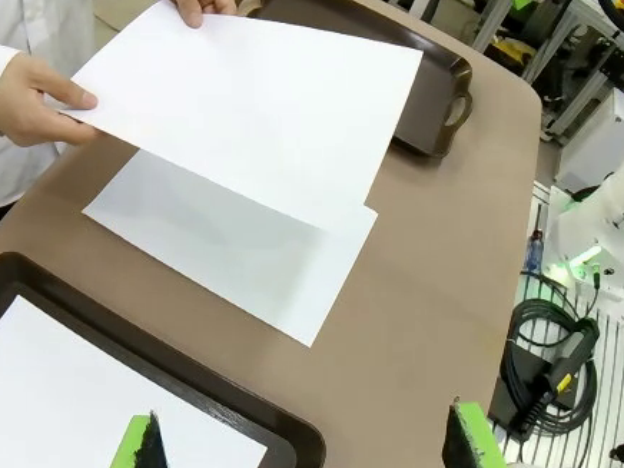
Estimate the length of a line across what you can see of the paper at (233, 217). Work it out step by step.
True size ≈ 29.7 cm
Opposite edges: (130, 158), (344, 281)
Size in pixels = √((344 − 130)² + (281 − 158)²) = 247 px
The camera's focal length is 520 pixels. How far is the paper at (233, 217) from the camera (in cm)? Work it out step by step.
Depth = focal length × true size / size in pixels = 520 × 29.7 / 247 = 62.5 cm
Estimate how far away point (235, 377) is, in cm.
51.5
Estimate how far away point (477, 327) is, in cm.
61.2
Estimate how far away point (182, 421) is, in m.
0.476
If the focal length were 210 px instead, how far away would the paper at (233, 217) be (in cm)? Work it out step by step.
Depth = focal length × true size / size in pixels = 210 × 29.7 / 247 = 25.3 cm
